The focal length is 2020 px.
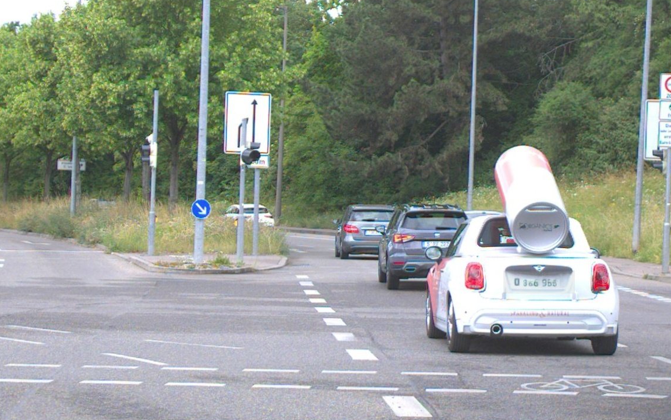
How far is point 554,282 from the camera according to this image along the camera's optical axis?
19.8 metres

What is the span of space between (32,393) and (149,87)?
45.8 meters

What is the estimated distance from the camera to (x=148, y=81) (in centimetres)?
6090

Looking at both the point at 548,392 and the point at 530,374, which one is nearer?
the point at 548,392

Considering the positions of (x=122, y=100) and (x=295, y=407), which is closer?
(x=295, y=407)

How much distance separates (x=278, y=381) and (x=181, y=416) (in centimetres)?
308

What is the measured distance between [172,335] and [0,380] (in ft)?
20.3

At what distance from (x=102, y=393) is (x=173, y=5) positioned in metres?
47.7

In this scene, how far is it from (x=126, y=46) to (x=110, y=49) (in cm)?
50

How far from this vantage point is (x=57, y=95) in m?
77.8

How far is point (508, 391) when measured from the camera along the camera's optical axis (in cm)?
1622

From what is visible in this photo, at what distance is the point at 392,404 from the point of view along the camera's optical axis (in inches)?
591

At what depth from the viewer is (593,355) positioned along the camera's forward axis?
68.1 feet

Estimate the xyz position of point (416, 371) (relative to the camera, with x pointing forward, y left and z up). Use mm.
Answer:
(18206, -733, -1442)

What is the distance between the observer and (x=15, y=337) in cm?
2190

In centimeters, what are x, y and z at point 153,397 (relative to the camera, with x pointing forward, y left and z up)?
(1507, 136, -139)

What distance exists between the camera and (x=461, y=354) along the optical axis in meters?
20.4

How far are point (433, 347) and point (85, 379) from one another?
18.7 feet

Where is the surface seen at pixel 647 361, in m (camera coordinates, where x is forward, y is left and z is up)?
(19.77, -3.04, -1.47)

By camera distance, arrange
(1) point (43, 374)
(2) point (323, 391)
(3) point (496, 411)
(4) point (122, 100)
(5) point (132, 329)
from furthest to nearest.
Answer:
(4) point (122, 100), (5) point (132, 329), (1) point (43, 374), (2) point (323, 391), (3) point (496, 411)

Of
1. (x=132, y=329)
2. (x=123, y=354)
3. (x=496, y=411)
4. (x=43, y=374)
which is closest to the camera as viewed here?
(x=496, y=411)

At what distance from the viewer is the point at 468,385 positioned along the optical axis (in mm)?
16745

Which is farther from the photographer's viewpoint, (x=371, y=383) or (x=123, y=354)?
(x=123, y=354)
